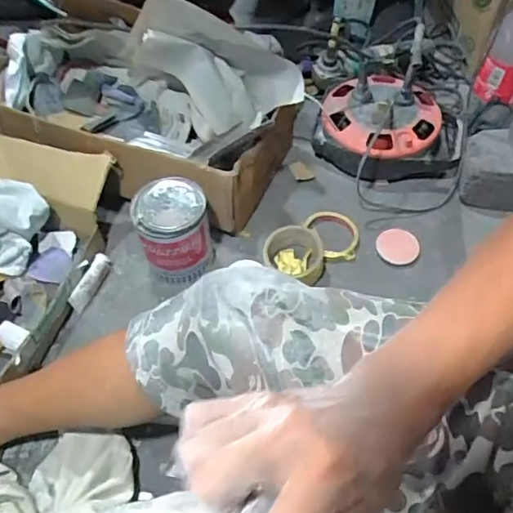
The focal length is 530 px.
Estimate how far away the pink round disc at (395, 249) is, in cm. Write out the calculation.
Edges: (375, 247), (420, 247)
Physical span ≈ 7.1 cm
Apparent span = 420 − 375 = 45 px
Distance from the camera = focal length × physical span / apparent span = 530 × 7.1 / 45 = 83.6 cm
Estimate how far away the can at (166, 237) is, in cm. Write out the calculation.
Edges: (171, 177), (171, 284)
Physical span ≈ 16.0 cm
Apparent span = 284 − 177 = 107 px
Distance from the camera = focal length × physical span / apparent span = 530 × 16.0 / 107 = 79.3 cm
